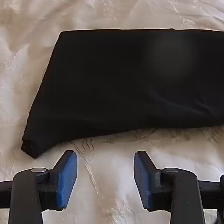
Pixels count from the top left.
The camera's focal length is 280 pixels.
Would you say point (15, 159) or point (136, 8) is farther from the camera?
[A] point (15, 159)
[B] point (136, 8)
[B]
the depth at point (171, 70)?
[A] 0.174 meters
[B] 0.362 meters
[B]
Let me know the depth of point (127, 56).
[A] 0.235 meters
[B] 1.033 meters
[C] 0.385 meters
[D] 0.631 meters
[C]
which of point (196, 131) and point (179, 29) does the camera see from farther away
[A] point (179, 29)
[B] point (196, 131)
[A]
Length of the straight line joining point (136, 8) and point (196, 131)?
[A] 0.248 meters
[B] 0.445 meters
[C] 0.139 meters
[D] 0.077 meters
[A]
